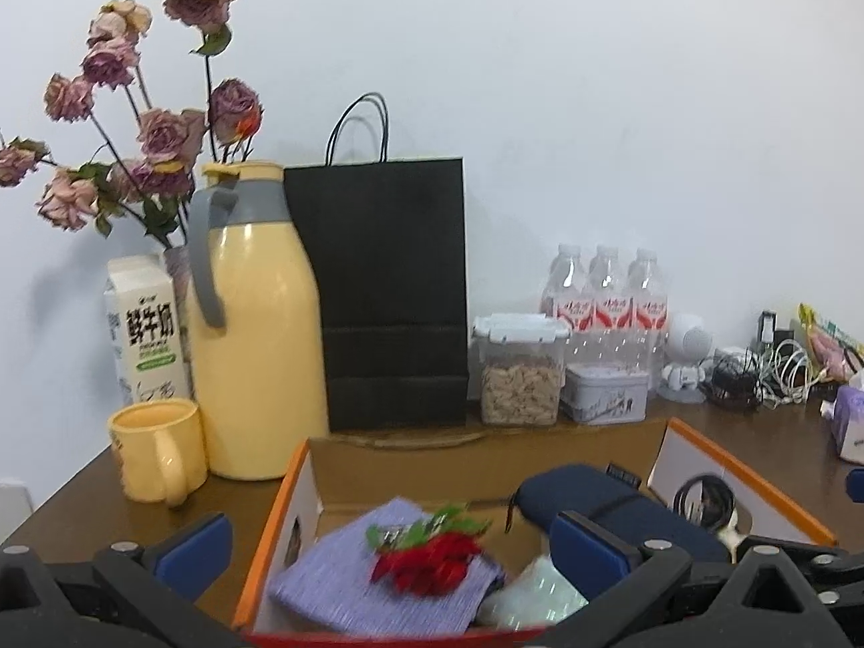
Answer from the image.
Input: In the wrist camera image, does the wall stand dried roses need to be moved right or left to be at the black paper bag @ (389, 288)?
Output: right
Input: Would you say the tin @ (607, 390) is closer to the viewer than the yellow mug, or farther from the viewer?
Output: farther
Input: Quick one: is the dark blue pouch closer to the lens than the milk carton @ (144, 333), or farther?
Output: closer
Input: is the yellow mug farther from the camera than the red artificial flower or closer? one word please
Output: farther
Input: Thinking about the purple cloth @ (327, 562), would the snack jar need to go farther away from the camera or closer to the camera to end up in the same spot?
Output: closer
